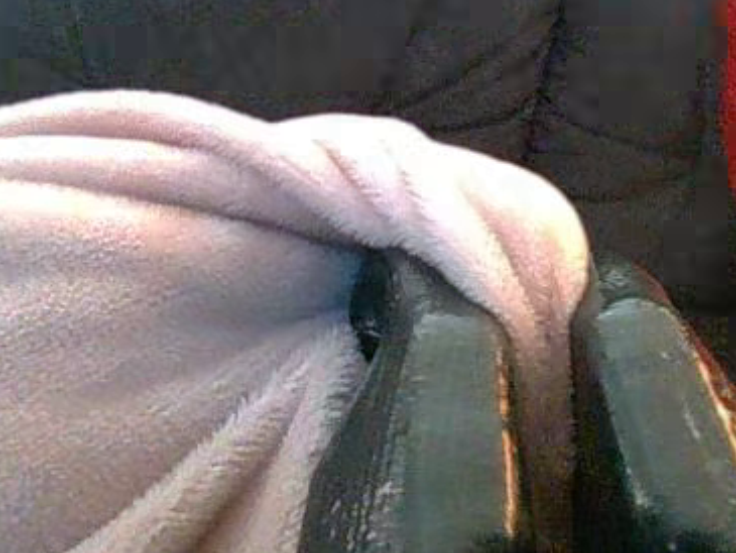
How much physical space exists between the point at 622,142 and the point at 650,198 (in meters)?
0.05

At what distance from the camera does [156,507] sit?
0.09 m

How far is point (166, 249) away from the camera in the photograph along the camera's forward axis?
9.8 centimetres

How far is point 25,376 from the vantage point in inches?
3.50

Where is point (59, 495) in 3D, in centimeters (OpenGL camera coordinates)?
(-3.1, -2.2, -8.5)

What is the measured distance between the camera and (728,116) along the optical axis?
62.6cm

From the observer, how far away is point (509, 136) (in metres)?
0.67

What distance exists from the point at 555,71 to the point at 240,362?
2.014 ft

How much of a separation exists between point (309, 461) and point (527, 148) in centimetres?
62.1

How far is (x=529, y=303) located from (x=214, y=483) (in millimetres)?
39

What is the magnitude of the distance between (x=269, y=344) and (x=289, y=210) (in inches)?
0.66

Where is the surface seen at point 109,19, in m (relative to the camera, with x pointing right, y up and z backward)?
(-0.194, 0.195, -0.616)

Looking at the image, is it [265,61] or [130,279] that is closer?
[130,279]

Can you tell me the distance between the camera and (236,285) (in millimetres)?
100

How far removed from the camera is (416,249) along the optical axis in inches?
3.46

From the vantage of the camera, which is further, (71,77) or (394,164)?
(71,77)

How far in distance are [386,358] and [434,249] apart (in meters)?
0.02

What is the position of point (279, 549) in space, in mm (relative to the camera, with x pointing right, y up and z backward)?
(-9, -28, -86)

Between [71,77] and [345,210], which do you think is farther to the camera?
[71,77]

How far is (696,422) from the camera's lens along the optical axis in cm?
6.1

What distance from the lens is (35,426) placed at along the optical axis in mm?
87
